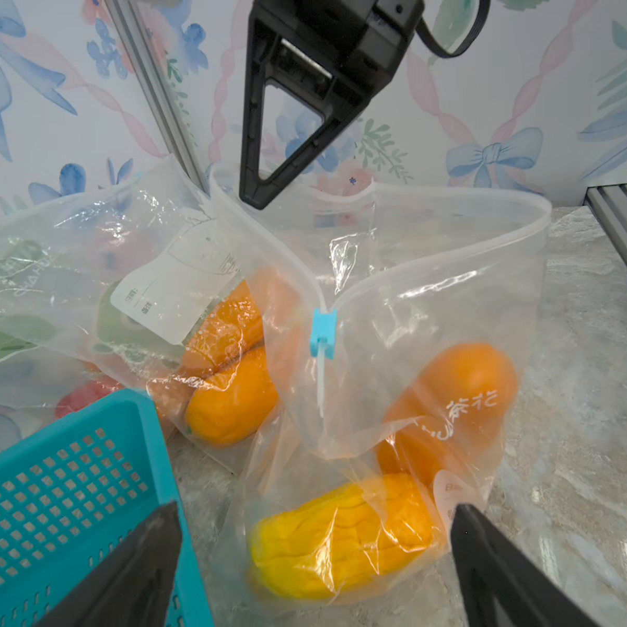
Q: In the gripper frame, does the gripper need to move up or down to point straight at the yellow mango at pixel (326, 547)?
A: Down
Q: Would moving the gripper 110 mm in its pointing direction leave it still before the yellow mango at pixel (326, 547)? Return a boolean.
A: False
